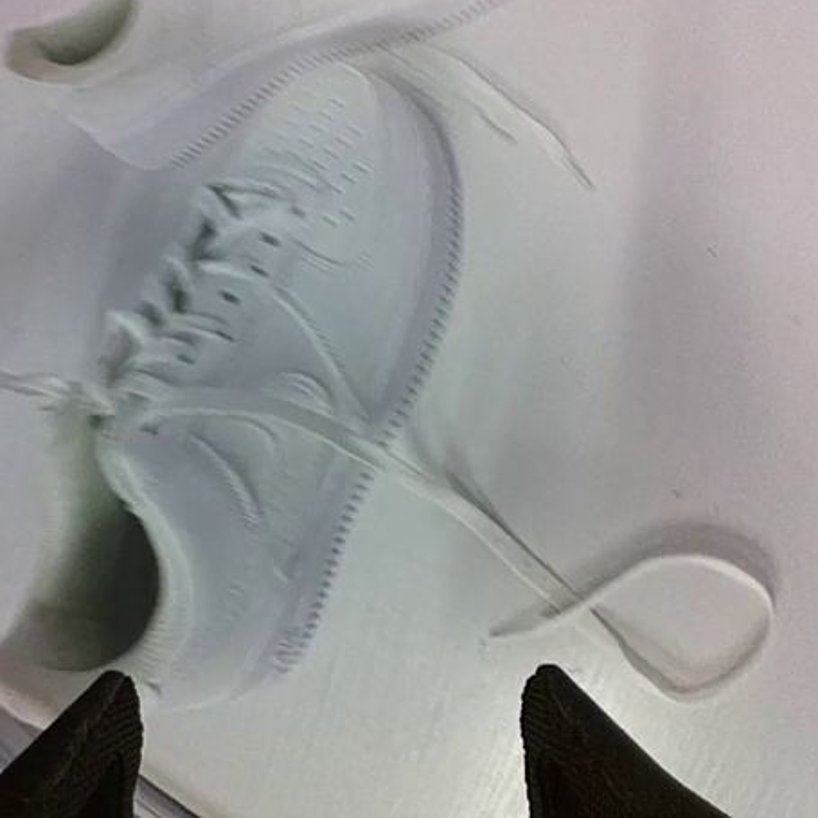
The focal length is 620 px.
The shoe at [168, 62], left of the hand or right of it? The answer is left.
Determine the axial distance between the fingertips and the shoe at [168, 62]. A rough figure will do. 24 cm along the approach axis.
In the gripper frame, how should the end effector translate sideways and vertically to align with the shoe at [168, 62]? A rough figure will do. Move 8 cm left and 11 cm up.
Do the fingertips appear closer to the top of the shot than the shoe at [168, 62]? No.
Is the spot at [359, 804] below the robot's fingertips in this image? Yes.
